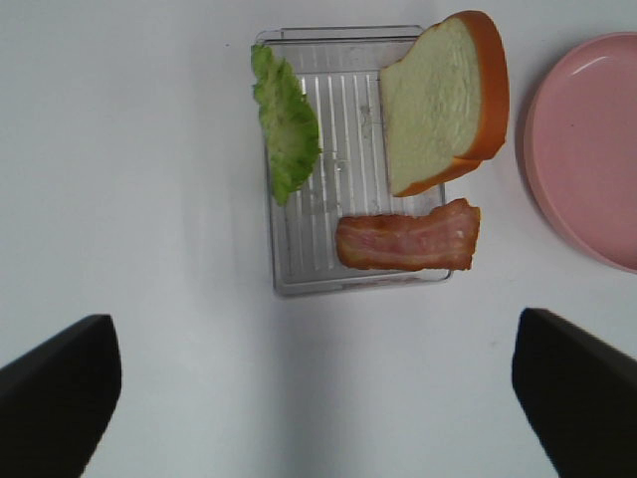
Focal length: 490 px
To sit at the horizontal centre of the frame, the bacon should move left.
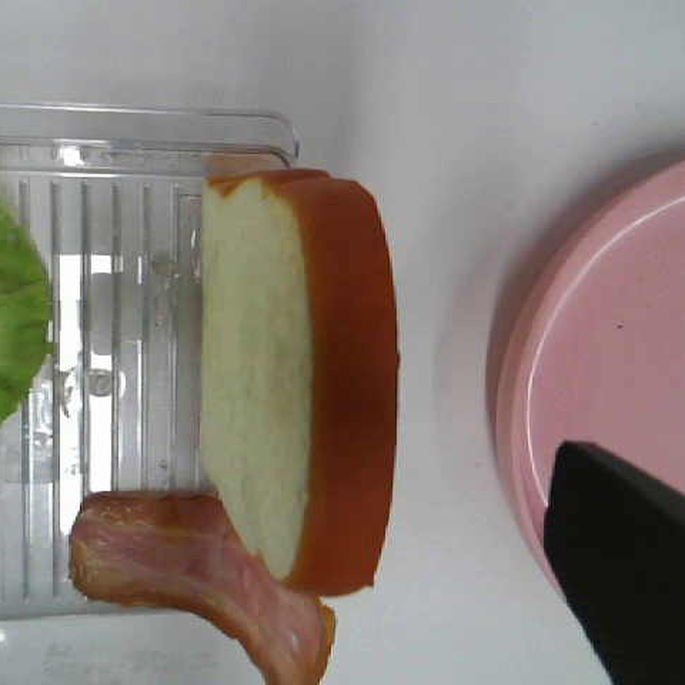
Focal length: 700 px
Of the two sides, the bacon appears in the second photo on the left.
